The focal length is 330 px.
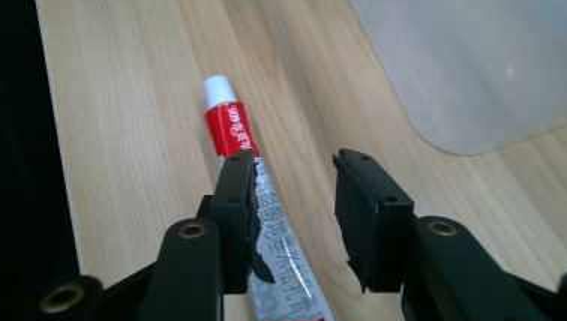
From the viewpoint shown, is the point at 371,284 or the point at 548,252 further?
the point at 548,252

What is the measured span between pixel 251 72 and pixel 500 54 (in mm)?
142

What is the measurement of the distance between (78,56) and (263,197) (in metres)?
0.141

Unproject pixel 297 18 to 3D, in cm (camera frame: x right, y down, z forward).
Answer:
(0.8, -8.5, 19.3)

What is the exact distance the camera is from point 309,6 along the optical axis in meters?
0.196

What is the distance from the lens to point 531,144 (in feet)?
0.570

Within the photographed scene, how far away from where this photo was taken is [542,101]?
18.1cm

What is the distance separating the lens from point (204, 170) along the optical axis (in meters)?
0.164

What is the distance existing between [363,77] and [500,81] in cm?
7.5

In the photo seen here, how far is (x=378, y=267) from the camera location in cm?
7.6

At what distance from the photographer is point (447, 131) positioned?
0.175 meters

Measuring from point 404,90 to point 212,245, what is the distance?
0.498 feet

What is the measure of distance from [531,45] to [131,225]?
240 mm

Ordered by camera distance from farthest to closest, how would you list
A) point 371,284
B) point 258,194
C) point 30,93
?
1. point 30,93
2. point 258,194
3. point 371,284

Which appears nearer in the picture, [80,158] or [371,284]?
[371,284]

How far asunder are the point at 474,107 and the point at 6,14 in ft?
0.936

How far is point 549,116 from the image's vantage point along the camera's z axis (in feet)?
0.585

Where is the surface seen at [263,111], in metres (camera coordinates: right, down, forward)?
(-0.011, -0.026, 0.175)

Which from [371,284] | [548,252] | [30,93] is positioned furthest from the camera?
[30,93]

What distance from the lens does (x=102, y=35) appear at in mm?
187

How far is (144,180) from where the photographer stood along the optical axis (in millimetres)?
162

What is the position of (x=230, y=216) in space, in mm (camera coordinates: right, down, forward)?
(-12, 12, 72)

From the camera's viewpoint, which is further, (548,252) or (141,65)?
(141,65)
